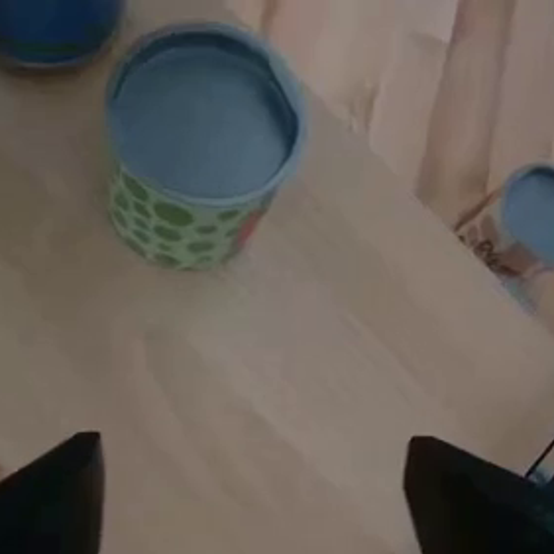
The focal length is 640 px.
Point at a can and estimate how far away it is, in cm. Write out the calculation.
Pixel: (203, 99)
Edges: (112, 146), (303, 146)
Apparent span = 303 − 112 = 191 px
Physical span ≈ 5.9 cm
Distance from the camera = focal length × physical span ÷ apparent span = 640 × 5.9 ÷ 191 = 19.8 cm
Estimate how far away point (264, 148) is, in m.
0.203
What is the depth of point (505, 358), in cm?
25.9
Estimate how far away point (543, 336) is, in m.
0.264
